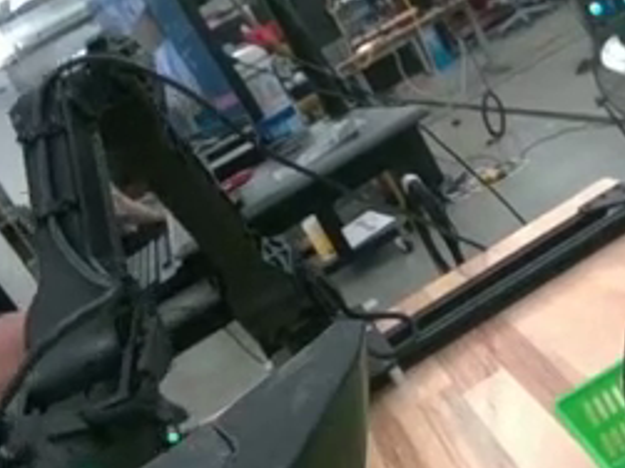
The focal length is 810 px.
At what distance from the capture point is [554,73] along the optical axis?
4.516 meters

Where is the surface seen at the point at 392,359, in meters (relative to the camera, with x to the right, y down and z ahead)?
(0.081, 0.124, 0.805)

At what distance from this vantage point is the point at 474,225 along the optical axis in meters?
3.644

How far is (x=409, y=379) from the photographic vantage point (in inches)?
30.99

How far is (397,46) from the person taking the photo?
4.600 m

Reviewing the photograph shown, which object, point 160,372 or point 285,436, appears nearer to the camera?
point 285,436

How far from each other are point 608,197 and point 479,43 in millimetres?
3970

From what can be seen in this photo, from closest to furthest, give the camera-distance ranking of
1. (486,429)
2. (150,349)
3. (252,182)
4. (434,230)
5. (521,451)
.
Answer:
(150,349), (521,451), (486,429), (252,182), (434,230)

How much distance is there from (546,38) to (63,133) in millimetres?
4451

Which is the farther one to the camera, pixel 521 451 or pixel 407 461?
pixel 407 461

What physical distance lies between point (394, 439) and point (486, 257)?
0.308 metres

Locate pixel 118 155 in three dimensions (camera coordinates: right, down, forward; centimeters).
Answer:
(-15.2, -6.3, 66.7)

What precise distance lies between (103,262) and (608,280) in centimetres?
47.0

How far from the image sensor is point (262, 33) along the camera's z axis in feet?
5.611

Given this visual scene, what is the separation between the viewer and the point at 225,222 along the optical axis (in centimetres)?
72.7

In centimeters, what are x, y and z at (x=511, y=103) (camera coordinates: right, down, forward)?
(117.5, -76.8, 463.3)

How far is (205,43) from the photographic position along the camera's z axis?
1082mm

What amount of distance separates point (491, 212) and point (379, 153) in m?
2.477

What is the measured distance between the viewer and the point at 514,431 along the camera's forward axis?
613mm

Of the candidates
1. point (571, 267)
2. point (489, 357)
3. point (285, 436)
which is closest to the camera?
point (285, 436)

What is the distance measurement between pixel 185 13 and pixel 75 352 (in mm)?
689

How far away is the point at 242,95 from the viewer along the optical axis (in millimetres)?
1100

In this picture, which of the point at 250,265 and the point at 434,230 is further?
the point at 434,230
